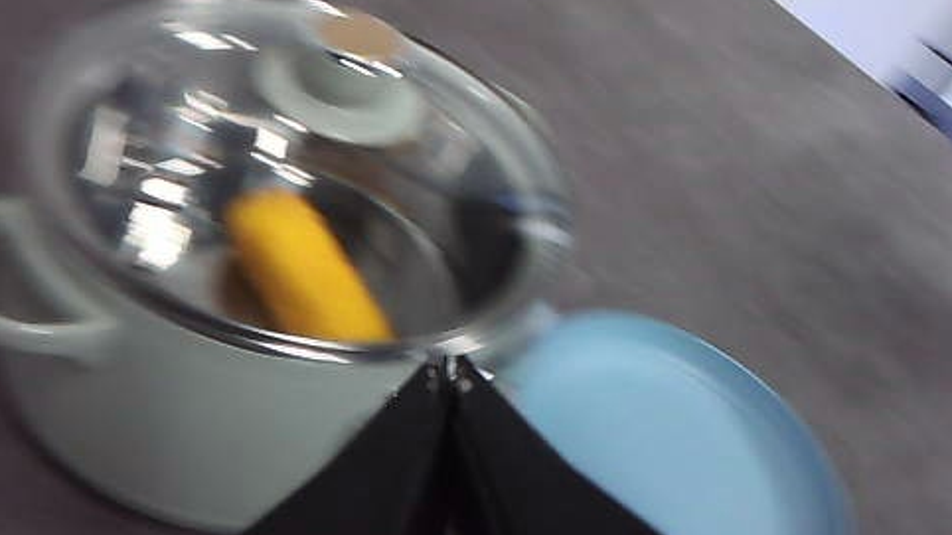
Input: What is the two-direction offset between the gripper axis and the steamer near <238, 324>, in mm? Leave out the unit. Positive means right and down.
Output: -69, 70
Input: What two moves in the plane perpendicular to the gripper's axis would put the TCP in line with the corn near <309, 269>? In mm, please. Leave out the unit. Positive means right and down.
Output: -63, 98
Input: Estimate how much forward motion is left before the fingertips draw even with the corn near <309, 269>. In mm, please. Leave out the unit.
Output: 255
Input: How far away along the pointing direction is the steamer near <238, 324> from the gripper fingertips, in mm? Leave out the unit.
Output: 150
